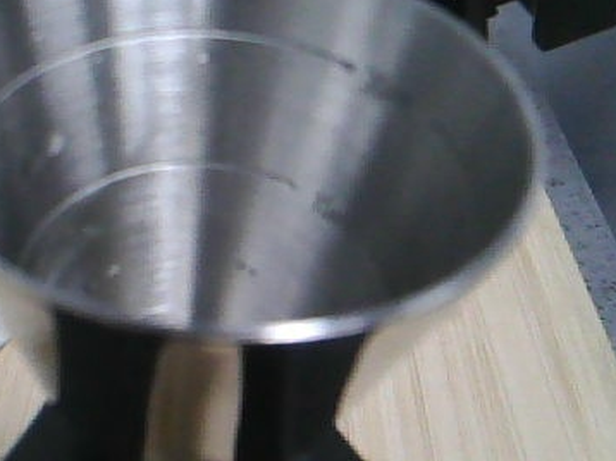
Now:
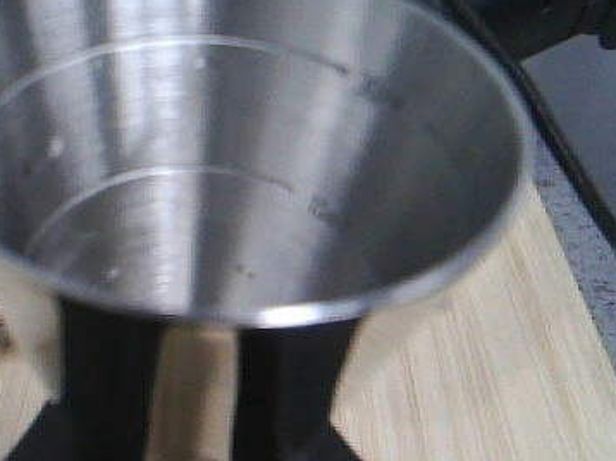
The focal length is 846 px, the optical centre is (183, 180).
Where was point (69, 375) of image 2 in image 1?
on the gripper
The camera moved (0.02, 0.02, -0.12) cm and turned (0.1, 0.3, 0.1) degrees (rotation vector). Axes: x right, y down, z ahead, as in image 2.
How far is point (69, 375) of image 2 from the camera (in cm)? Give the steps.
In image 1: it moves with the camera, so can't triangulate
Depth by eye ~ 7.3 cm
